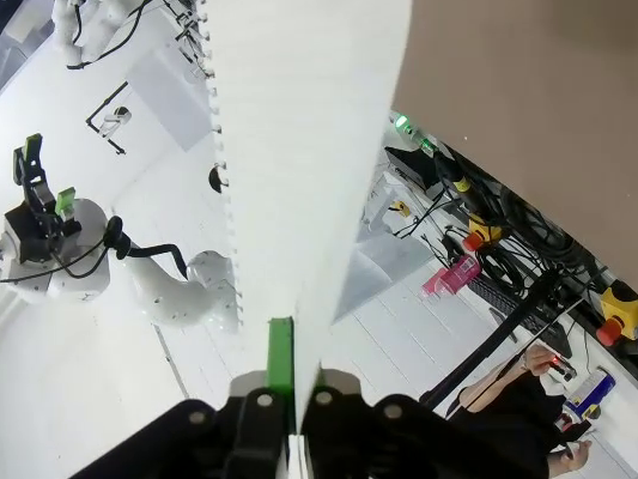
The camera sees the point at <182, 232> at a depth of 267 cm.
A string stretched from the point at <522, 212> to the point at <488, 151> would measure 39 cm.
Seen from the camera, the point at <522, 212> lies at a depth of 78 cm.
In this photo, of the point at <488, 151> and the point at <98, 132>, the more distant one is the point at <98, 132>.
